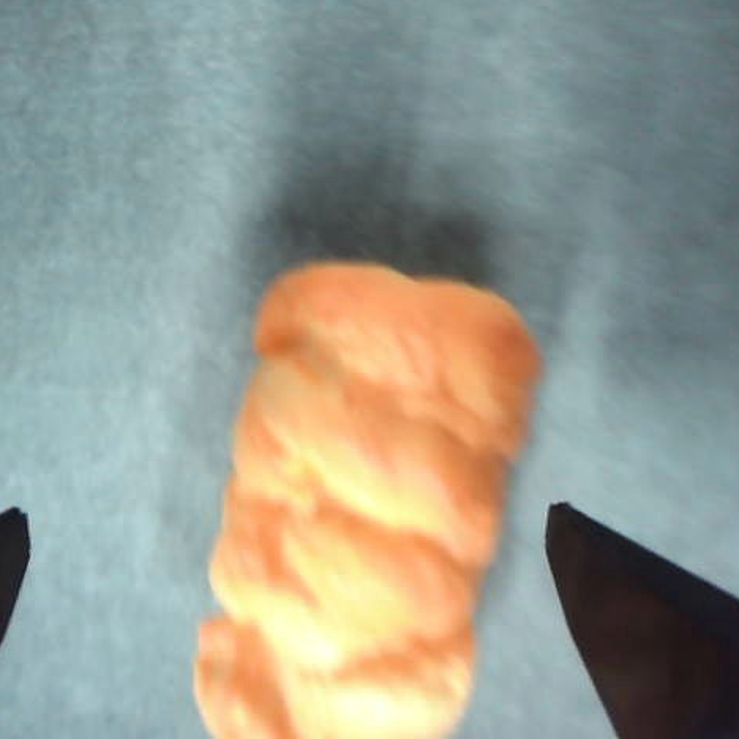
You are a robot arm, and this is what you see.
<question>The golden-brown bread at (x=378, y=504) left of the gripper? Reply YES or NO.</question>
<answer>NO.</answer>
